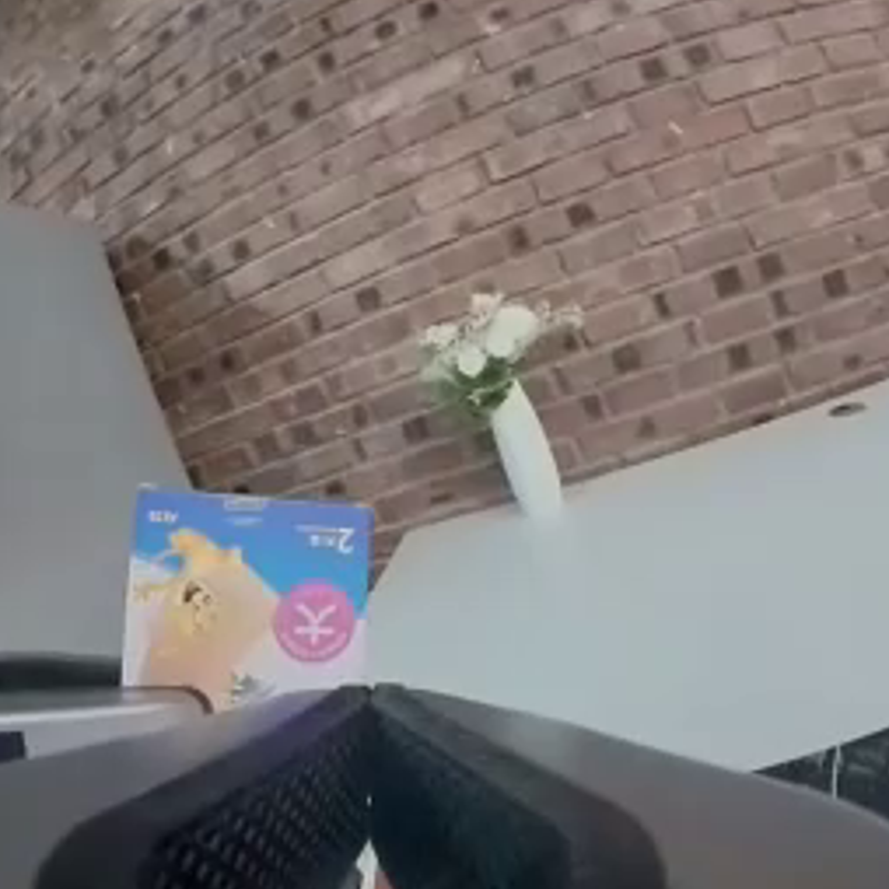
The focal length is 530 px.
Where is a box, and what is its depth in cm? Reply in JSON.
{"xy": [246, 593], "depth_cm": 18.4}
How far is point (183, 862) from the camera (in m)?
0.05
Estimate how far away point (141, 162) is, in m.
0.89
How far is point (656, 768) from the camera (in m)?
0.07
